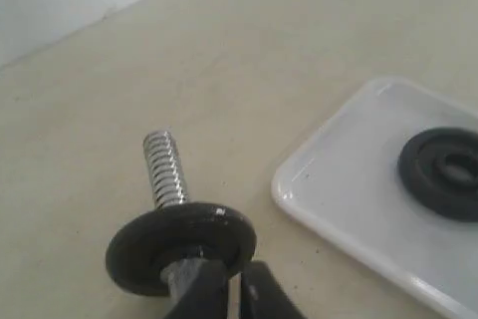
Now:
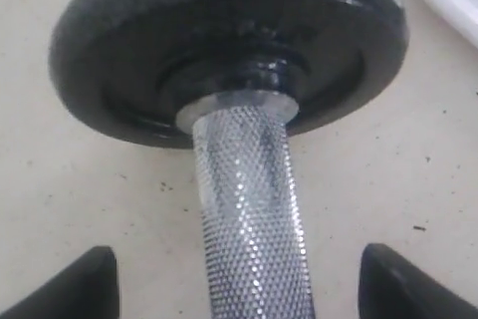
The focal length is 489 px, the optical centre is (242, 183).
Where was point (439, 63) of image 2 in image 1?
[296, 238]
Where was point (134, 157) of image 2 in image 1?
[140, 306]
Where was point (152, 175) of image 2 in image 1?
[150, 314]
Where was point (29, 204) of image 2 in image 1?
out of view
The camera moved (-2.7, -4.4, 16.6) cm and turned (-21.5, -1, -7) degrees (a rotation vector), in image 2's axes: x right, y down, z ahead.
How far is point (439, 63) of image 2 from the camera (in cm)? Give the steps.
In image 1: (296, 238)
Lens distortion: small
Without the rotation = (296, 238) rotated by (21.5, 1, 7) degrees = (311, 59)
Disparity in x = 311 - 439 = -128 px
Pixels from centre = 311 - 242 = 69 px
Depth = (focal length × move right - pixels from centre × move ahead) / disparity = (489 × (-2.7) - 69 × 16.6) / (-128) = (-1320.3 - 1145.4) / (-128) = -2465.7 / (-128) = 19.3 cm
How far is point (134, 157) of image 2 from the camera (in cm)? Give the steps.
In image 1: (140, 306)
Lens distortion: small
Without the rotation = (140, 306) rotated by (21.5, 1, 7) degrees = (148, 107)
Disparity in y = 107 - 157 = -50 px
Pixels from centre = 107 - 183 = -76 px
Depth = (focal length × move down - pixels from centre × move ahead) / disparity = (489 × (-4.4) - (-76) × 16.6) / (-50) = (-2151.6 - (-1261.6)) / (-50) = -890 / (-50) = 17.8 cm
